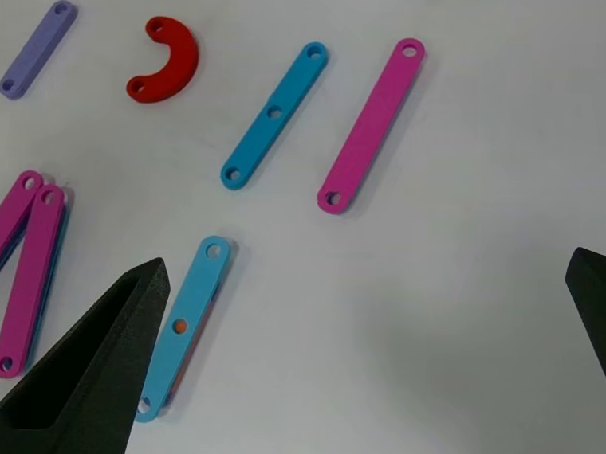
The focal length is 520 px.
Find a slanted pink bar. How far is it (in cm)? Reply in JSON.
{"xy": [49, 203], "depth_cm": 34.3}
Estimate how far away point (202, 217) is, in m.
0.339
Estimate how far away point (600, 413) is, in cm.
27.9
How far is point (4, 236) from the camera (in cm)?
34.2
